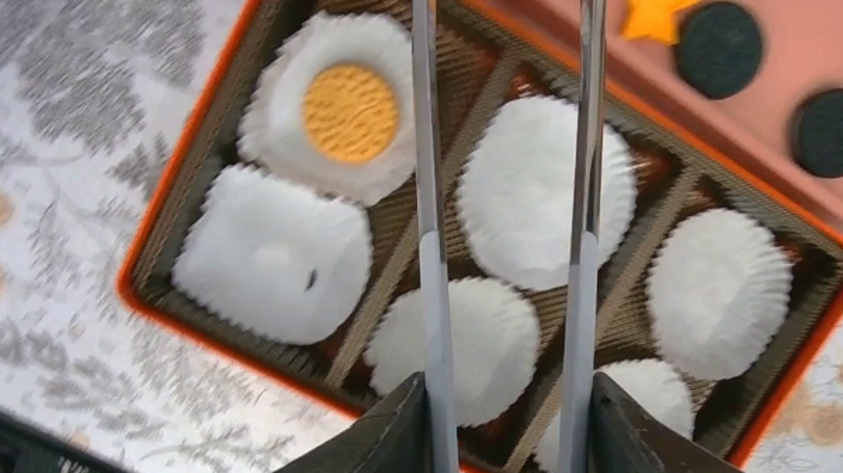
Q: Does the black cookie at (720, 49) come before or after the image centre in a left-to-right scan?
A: after
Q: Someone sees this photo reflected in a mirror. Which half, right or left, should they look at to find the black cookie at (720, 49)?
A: left
